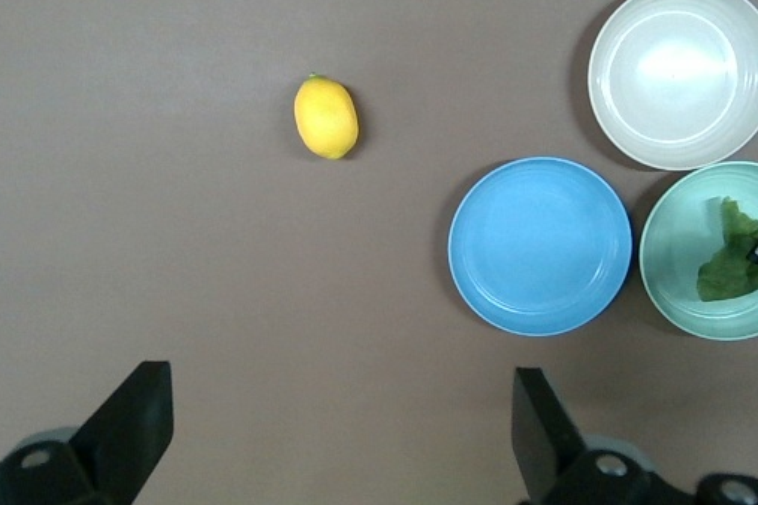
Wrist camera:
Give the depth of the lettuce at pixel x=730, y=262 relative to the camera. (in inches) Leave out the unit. 24.6
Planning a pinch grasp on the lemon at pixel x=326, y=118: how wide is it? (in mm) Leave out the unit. 64
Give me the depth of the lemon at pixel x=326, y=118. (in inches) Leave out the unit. 22.8
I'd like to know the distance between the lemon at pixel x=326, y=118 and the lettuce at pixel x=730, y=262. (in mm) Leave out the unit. 461
